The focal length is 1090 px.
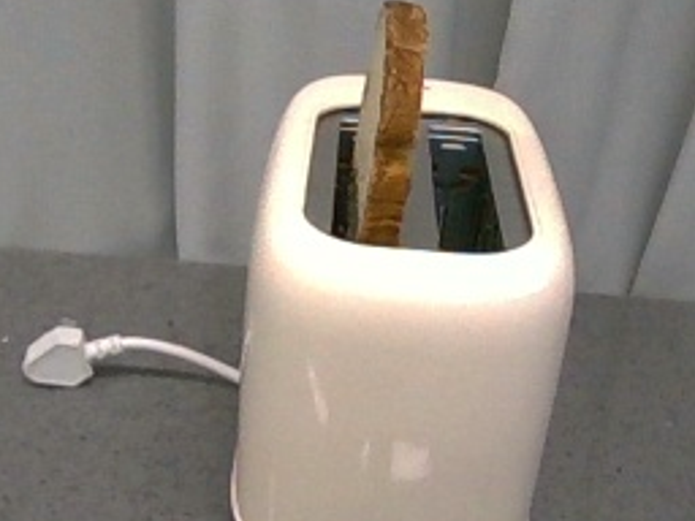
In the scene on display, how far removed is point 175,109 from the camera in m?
0.70

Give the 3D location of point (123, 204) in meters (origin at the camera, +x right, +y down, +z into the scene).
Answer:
(-0.151, -0.037, 0.732)

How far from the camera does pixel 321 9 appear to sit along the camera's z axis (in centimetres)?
65.7

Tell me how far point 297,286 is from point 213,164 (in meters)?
0.32

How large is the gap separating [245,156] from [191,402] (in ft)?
0.61

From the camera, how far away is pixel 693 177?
26.79 inches

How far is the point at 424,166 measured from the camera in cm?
48.4

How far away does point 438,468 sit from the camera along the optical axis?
1.406 feet

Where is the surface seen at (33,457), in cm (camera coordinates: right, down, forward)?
(-16.0, 10.0, 53.8)

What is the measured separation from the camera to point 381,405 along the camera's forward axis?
1.361 feet

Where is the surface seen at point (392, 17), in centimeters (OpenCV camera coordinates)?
(1.6, -9.1, 42.3)

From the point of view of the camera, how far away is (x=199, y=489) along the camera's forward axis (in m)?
0.53

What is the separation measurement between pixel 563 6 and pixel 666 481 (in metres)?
0.27

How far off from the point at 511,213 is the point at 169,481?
21.5 centimetres

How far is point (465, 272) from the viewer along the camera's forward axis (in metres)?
0.40

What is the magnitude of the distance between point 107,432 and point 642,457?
0.28m

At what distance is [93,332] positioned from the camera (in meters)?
0.65

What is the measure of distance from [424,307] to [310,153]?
0.12m
